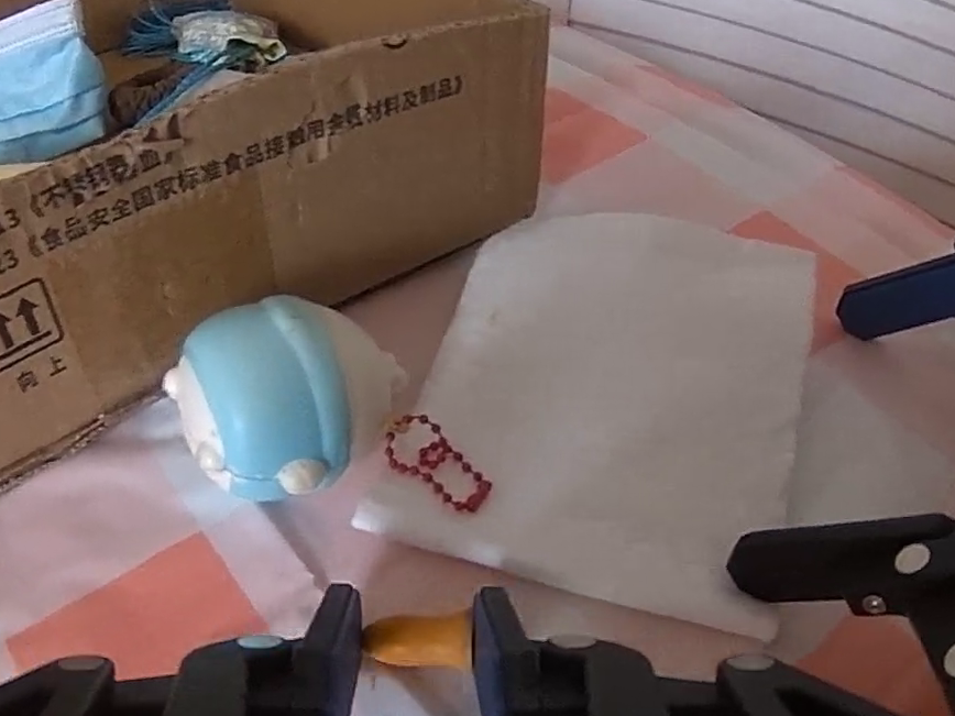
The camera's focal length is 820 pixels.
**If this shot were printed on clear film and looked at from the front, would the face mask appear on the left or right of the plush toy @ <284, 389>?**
left

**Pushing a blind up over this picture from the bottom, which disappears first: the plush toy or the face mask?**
the plush toy

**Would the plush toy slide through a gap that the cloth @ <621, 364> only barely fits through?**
yes

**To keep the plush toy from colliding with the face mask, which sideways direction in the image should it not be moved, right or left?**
left

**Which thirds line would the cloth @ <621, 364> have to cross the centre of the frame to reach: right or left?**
left

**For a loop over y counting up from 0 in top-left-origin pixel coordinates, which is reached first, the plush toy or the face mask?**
the face mask

